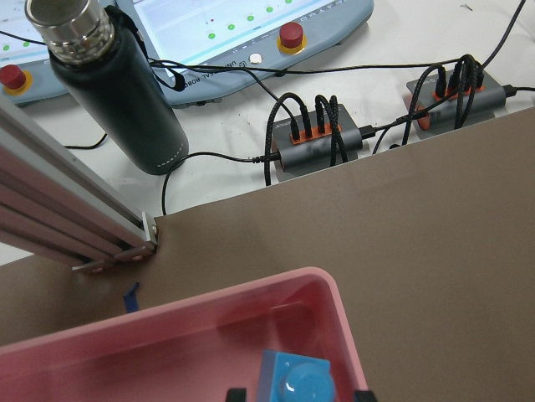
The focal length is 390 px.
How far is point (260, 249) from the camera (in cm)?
32.6
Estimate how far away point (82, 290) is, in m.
0.32
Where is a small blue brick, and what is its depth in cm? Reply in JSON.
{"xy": [290, 377], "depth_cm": 15.1}
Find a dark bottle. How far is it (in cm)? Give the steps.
Pixel: (97, 59)
Endpoints: (74, 97), (147, 60)
Span in pixels = √((147 - 74)² + (97 - 60)²) = 82 px
Actual span ≈ 6.9 cm
Distance from the camera = focal length × actual span / span in pixels = 390 × 6.9 / 82 = 32.8 cm
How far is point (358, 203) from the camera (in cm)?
33.4
